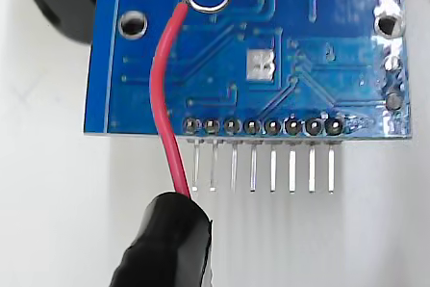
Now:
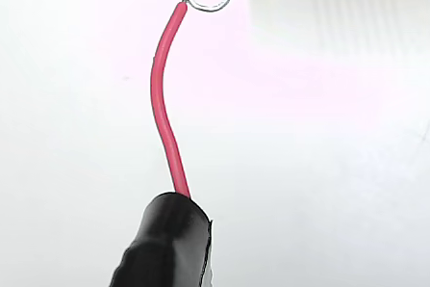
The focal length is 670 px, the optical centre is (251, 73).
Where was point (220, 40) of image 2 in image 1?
[72, 258]
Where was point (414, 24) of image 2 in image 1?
[311, 250]
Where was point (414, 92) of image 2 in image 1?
out of view
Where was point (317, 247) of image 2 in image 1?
out of view
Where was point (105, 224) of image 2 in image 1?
out of view
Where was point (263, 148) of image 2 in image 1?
out of view
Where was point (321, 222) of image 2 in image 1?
out of view
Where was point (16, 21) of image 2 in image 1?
out of view
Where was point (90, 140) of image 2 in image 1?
out of view
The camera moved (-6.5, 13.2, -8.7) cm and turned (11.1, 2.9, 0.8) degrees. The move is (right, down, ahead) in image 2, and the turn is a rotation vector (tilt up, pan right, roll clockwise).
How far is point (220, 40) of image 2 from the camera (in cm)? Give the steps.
In image 1: (72, 258)
Lens distortion: too large to triangulate
Depth by eye ~ 30.4 cm
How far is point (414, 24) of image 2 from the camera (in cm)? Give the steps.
In image 1: (311, 250)
Lens distortion: too large to triangulate
Depth by eye ~ 30.6 cm
